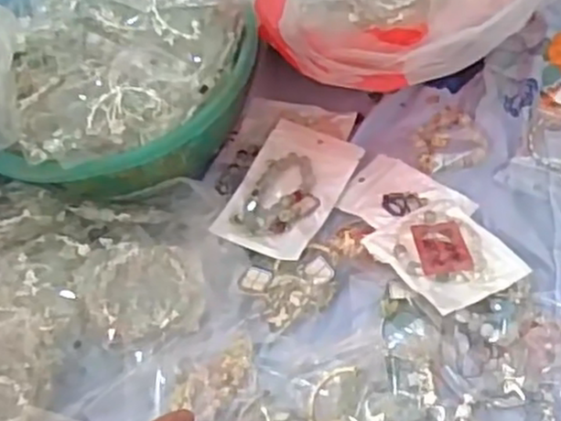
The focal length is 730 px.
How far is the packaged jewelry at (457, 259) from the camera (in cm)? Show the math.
Endpoints: (363, 242), (530, 271)
Physical size: about 12.2 cm
Size in pixels = sqrt((530 - 363)^2 + (271 - 242)^2) = 169 px
Distance from the camera = focal length * physical size / size in pixels = 730 * 12.2 / 169 = 52.7 cm
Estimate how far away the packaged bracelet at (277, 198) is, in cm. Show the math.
Endpoints: (325, 133), (250, 250)
Physical size: about 11.1 cm
Size in pixels = sqrt((325 - 250)^2 + (250 - 133)^2) = 139 px
Distance from the camera = focal length * physical size / size in pixels = 730 * 11.1 / 139 = 58.3 cm
